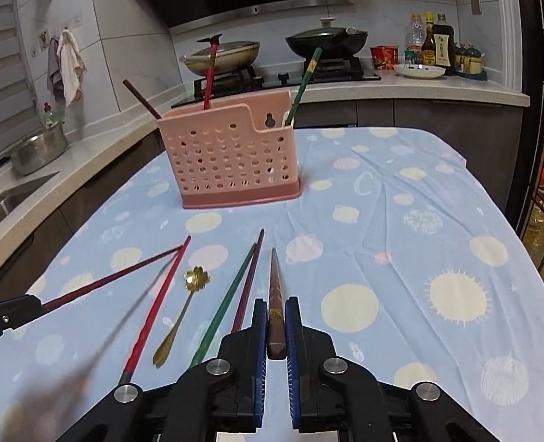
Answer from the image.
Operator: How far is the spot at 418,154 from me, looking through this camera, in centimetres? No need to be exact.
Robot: approximately 49 centimetres
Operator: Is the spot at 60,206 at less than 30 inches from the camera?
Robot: yes
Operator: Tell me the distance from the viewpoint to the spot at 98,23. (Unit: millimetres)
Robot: approximately 765 millimetres
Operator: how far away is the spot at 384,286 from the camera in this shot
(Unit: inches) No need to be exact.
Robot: approximately 10 inches
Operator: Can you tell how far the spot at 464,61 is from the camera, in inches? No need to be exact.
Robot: approximately 36 inches
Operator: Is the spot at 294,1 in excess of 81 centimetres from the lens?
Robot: yes
